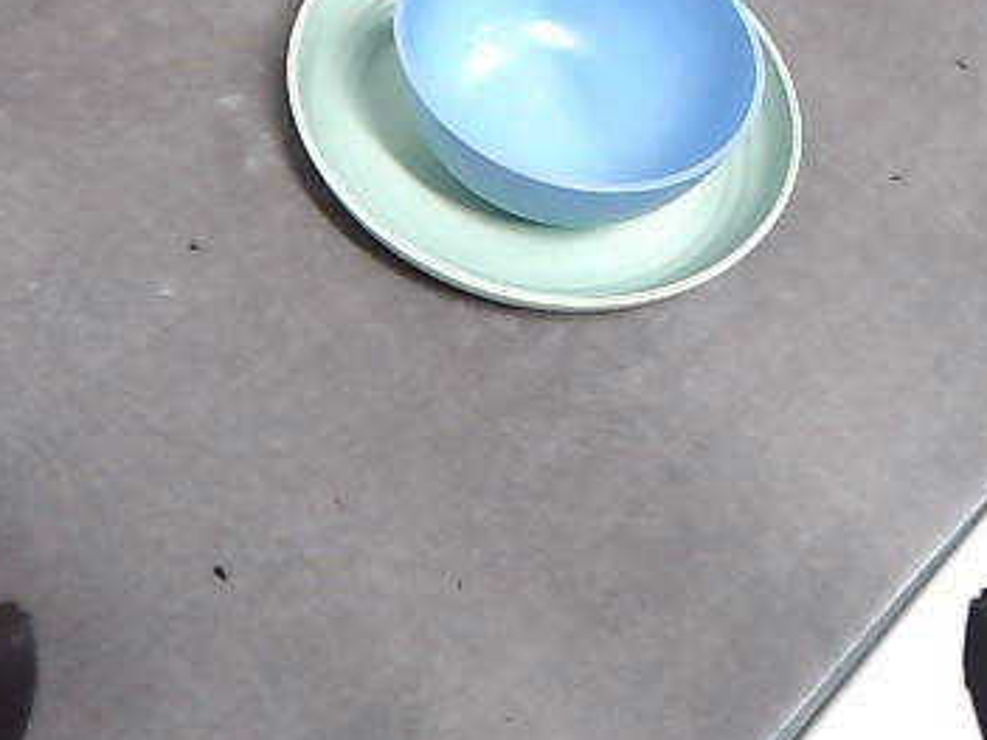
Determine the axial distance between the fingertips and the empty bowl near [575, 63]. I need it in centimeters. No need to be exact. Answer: Around 42 cm to go.
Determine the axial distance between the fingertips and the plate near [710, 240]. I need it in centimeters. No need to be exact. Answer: Around 37 cm to go.
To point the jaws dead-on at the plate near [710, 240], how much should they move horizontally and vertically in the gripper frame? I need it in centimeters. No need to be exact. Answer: You'd move 8 cm to the right and 7 cm down.
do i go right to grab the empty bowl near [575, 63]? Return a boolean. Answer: True
